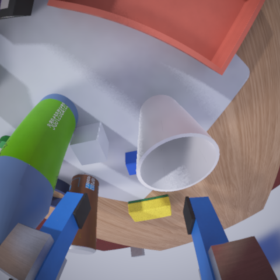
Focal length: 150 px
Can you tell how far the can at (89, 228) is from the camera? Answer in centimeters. about 18.9 cm
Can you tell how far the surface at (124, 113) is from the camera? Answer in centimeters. about 19.3 cm
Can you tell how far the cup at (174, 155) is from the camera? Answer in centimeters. about 17.6 cm
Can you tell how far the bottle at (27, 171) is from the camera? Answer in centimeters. about 8.5 cm
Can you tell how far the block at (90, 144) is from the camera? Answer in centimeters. about 17.3 cm
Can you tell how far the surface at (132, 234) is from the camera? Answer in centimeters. about 51.6 cm
